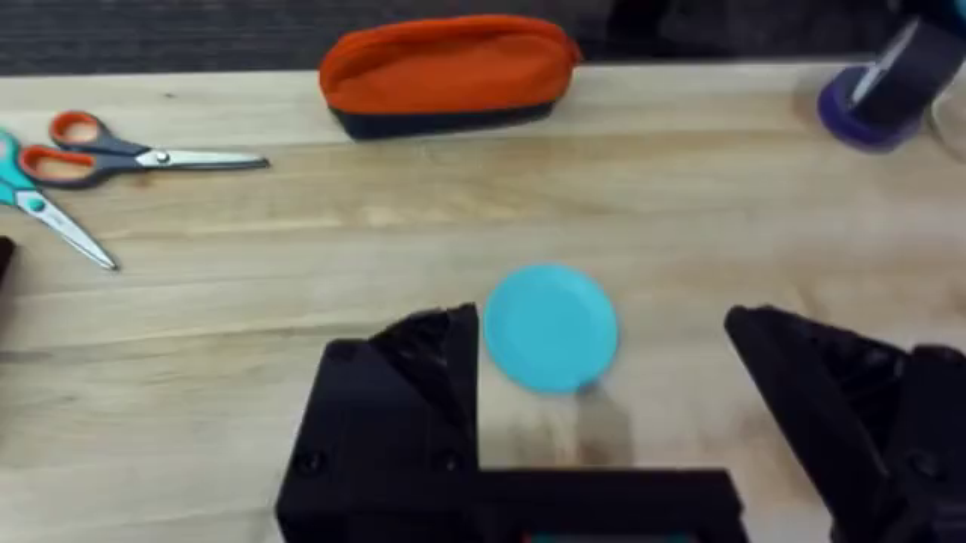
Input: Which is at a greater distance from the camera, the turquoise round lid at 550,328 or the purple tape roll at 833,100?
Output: purple tape roll
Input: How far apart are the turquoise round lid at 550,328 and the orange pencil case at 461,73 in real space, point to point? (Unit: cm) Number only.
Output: 24.4
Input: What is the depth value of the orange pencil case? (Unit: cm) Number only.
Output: 49.9
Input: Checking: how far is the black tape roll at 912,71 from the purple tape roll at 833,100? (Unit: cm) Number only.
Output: 7.4
